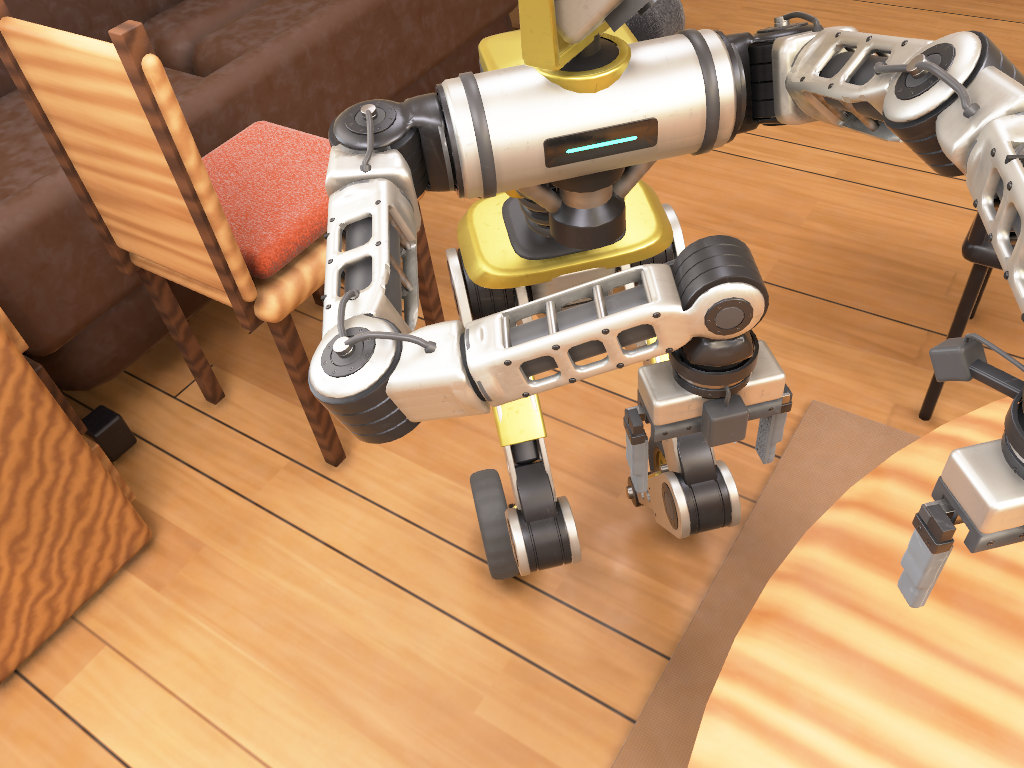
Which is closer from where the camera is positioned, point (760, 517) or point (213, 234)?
point (213, 234)

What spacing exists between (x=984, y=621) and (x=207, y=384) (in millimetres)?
1746

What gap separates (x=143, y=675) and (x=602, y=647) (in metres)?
0.861

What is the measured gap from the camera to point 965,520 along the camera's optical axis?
514 mm

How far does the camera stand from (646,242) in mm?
1153

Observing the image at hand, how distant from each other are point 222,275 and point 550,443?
2.566ft

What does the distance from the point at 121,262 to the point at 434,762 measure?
3.699 ft

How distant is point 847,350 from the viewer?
197.9 centimetres

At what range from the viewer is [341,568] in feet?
5.613

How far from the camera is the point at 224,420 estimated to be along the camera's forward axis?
203.3cm

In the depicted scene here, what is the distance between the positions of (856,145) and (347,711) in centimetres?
213.4

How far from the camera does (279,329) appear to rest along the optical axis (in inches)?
62.63

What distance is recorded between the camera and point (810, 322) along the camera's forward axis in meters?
2.055

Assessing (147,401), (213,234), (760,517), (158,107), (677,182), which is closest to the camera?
(158,107)

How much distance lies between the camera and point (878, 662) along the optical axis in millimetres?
677

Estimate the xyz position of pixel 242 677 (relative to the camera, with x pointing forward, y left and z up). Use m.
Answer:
(1.570, 0.499, -0.543)

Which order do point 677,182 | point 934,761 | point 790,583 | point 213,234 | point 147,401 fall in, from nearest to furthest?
point 934,761 → point 790,583 → point 213,234 → point 147,401 → point 677,182

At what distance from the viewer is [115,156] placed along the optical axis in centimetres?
143.0

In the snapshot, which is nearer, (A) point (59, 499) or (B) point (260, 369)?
(A) point (59, 499)

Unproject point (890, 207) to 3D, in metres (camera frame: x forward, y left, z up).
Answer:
(2.330, -1.040, 0.485)

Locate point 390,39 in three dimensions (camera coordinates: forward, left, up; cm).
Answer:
(228.5, 32.7, 92.8)

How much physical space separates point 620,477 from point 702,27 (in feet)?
7.027

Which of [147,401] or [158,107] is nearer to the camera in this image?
[158,107]
